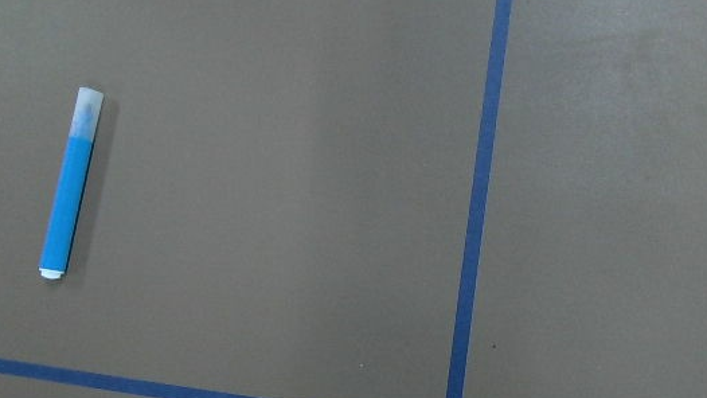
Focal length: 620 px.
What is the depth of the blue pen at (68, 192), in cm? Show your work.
True span ≈ 13.3 cm
Opposite edges: (50, 279), (91, 89)
Span in the image = √((91 - 50)² + (279 - 89)²) = 194 px
Distance from the camera = focal length · true span / span in the image = 620 · 13.3 / 194 = 42.5 cm
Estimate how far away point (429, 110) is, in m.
0.40
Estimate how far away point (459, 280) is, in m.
0.39
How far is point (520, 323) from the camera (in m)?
0.38
